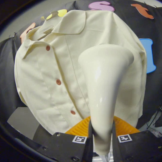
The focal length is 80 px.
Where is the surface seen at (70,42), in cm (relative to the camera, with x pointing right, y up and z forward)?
(-2.8, 9.7, 15.5)

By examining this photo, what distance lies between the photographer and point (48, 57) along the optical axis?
6.87 inches

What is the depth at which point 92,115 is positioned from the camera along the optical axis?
10.3cm

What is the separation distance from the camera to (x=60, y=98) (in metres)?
0.202

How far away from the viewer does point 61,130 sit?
0.810 feet

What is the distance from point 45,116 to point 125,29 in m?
0.386

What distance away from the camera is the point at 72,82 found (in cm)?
18.3

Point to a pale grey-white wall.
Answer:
[43,7]

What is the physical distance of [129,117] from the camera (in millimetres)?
168

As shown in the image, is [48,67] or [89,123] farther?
[48,67]

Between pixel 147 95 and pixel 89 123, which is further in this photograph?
pixel 147 95

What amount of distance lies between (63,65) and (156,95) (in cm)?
80.3

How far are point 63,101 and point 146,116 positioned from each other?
1.011 m

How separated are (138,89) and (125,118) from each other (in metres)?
0.109

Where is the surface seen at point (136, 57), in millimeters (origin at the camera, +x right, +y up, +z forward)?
(112, 61, 130)

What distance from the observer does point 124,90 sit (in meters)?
0.156

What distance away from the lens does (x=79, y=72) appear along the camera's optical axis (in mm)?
172

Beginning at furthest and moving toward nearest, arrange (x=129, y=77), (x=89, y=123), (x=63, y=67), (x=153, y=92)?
(x=153, y=92) > (x=63, y=67) > (x=129, y=77) > (x=89, y=123)
